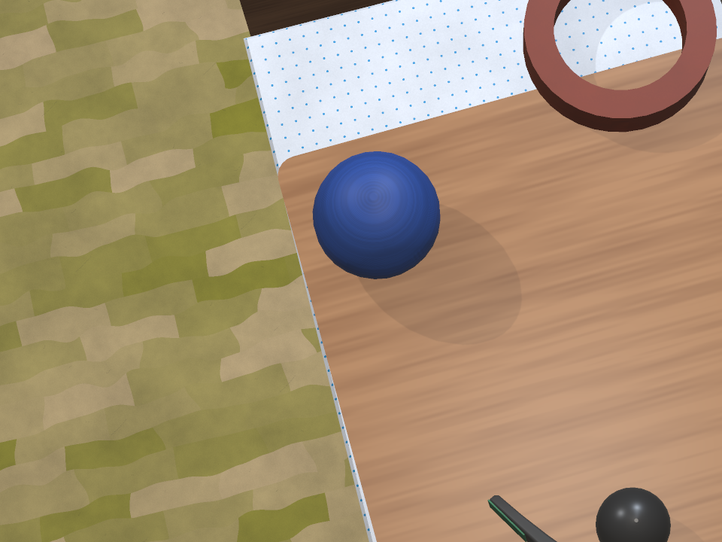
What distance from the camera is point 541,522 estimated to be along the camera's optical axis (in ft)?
3.302

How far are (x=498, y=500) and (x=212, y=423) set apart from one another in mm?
1078

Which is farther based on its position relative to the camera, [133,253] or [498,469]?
[133,253]

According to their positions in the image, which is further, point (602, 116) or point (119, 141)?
point (119, 141)

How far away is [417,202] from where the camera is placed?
99.1 centimetres

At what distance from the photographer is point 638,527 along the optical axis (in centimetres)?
96.4

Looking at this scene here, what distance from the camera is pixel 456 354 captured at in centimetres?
103.3

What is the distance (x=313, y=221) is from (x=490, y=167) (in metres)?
0.116

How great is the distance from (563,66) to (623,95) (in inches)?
1.48

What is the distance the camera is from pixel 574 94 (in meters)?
1.042

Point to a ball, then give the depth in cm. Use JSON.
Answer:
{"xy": [632, 517], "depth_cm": 96.5}

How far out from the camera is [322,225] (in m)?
1.001

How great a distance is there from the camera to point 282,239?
77.44 inches

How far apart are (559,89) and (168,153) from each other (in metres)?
1.009

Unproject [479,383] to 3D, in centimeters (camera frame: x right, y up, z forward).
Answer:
(6.6, -6.3, 102.8)

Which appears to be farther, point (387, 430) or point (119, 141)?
point (119, 141)

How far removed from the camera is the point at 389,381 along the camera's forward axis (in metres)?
1.031

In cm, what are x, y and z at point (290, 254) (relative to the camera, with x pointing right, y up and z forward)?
(-7.5, 1.7, 196.2)
